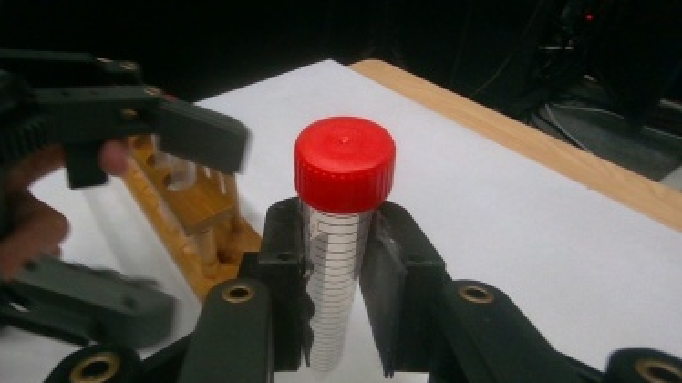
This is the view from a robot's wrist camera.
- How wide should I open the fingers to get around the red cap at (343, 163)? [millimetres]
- about 17 millimetres
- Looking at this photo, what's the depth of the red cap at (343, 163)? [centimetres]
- about 6.5 centimetres
